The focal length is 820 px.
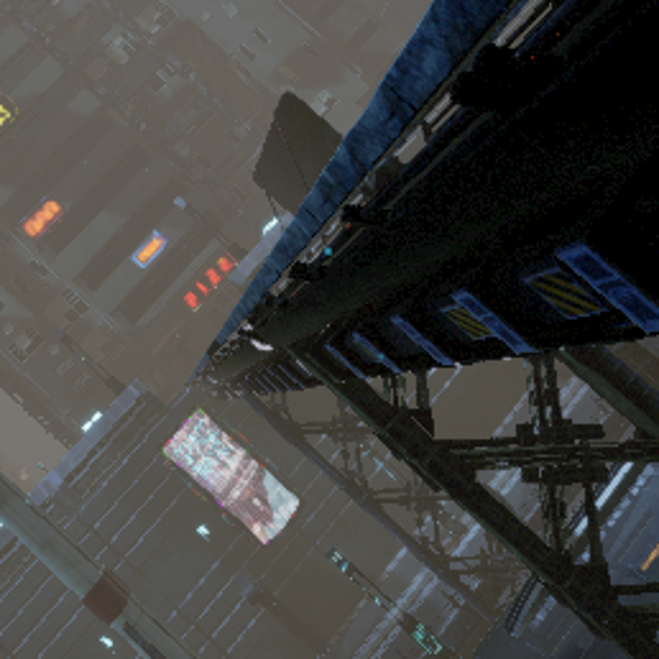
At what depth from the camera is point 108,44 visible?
165 ft

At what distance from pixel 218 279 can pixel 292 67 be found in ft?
49.3

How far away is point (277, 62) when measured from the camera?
172 ft

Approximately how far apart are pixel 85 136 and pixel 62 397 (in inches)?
612

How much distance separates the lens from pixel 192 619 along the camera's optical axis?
3638 cm

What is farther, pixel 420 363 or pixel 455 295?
pixel 420 363

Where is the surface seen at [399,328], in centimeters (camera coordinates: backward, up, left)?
(-680, 3, -53)

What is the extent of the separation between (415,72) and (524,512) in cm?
2809

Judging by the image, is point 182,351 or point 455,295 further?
point 182,351

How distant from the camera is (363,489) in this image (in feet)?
84.4

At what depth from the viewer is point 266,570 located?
122 feet

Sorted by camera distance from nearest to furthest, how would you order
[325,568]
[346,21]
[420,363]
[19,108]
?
[420,363]
[325,568]
[19,108]
[346,21]

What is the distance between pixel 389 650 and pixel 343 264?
29.0m

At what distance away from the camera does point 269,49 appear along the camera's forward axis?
52493mm

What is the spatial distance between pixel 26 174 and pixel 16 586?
76.5 ft

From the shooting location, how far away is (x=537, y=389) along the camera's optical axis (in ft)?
40.6

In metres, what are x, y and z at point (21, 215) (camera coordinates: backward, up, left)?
(-45.81, 6.71, 18.21)

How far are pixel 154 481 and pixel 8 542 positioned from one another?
6910 millimetres

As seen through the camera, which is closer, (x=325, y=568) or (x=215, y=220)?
(x=325, y=568)

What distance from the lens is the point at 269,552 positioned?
1460 inches

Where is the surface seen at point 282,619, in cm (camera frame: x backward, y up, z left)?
(-3665, -1248, 230)

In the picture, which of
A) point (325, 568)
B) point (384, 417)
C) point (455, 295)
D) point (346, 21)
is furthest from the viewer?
point (346, 21)

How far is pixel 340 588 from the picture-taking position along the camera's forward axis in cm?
3781
